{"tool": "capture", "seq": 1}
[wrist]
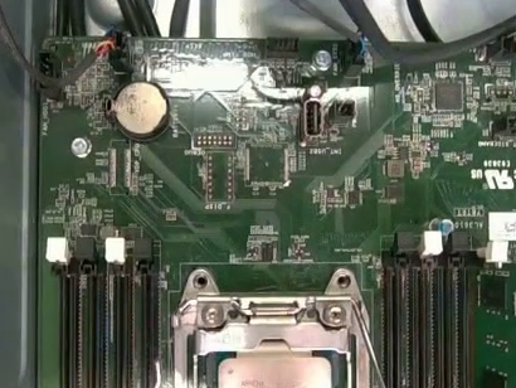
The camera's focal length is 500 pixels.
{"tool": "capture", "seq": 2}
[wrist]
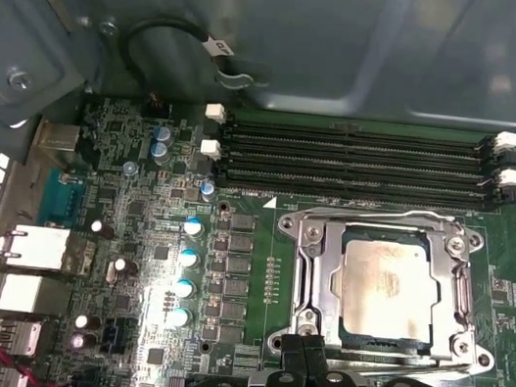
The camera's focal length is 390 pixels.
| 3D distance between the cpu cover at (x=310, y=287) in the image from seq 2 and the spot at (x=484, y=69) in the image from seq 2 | 125 mm |
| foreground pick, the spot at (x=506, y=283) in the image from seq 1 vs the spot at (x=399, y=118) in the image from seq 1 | The spot at (x=506, y=283) in the image from seq 1 |
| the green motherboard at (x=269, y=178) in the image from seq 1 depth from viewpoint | 198 mm |
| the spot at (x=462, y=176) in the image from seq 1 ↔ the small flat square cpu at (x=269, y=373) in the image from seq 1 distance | 110 mm |
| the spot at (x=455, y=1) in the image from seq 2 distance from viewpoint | 136 mm |
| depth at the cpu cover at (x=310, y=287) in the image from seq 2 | 177 mm |
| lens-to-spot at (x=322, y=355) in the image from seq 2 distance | 130 mm |
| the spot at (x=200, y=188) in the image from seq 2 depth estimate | 196 mm |
